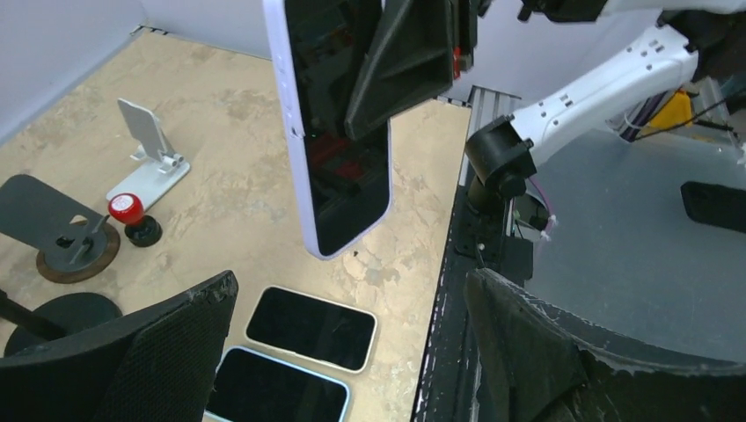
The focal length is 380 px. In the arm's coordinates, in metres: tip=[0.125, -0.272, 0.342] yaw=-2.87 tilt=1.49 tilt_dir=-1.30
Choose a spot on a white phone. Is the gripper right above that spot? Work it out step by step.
White phone: pixel (319, 44)
Going straight down, the gripper lands at: (352, 421)
Error right in the image ≈ -0.021 m
Error up in the image ≈ 0.095 m
Image right, in the arm's axes = (cos(yaw), sin(yaw)) = (cos(-2.87), sin(-2.87)) = (-0.963, -0.268)
Image up, in the arm's axes = (-sin(yaw), cos(yaw)) = (0.268, -0.963)
Move = error right * image right + error up * image up = -0.021 * (-0.963, -0.268) + 0.095 * (0.268, -0.963) = (0.046, -0.086) m
Goal = tip + move = (0.125, -0.272) + (0.046, -0.086) = (0.171, -0.358) m
Length of the move = sqrt(0.046^2 + (-0.086)^2) = 0.098 m
Lined up (within 0.02 m)? 0.098 >= 0.02, so no
